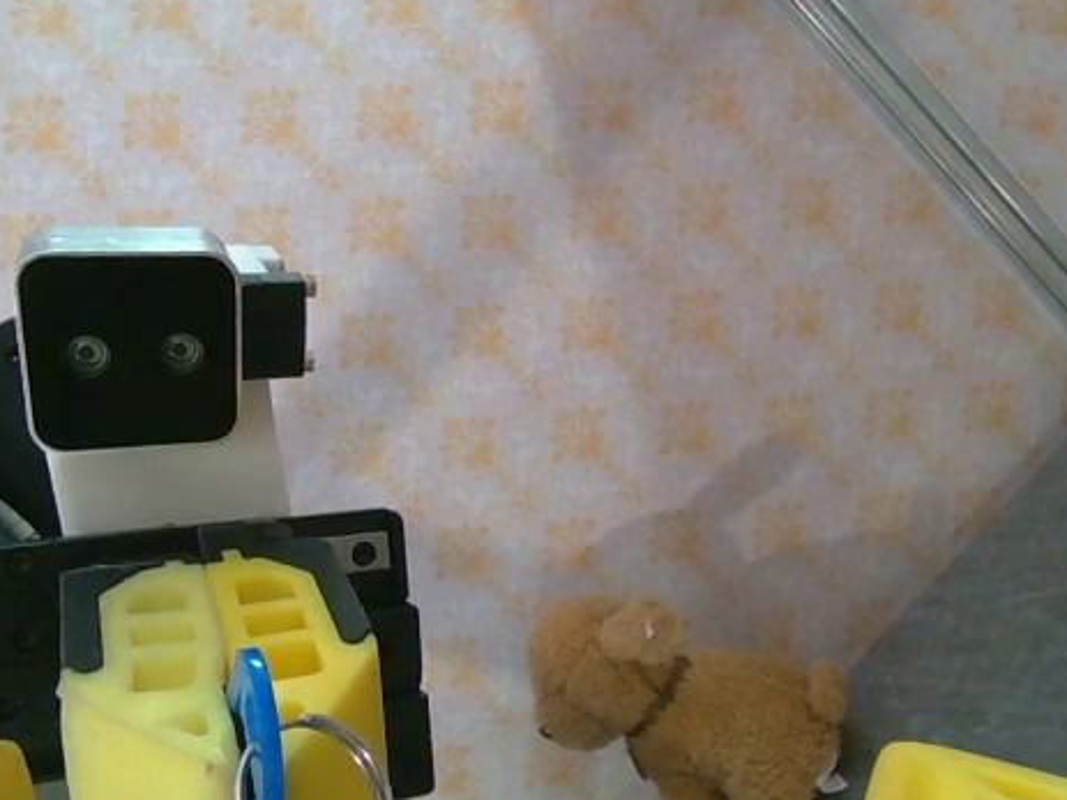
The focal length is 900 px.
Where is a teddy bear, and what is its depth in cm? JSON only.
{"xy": [731, 731], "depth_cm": 63.6}
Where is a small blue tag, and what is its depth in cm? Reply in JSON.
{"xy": [250, 683], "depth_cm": 12.0}
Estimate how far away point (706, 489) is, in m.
0.78
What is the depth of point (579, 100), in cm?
75.9
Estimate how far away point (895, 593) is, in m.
0.80
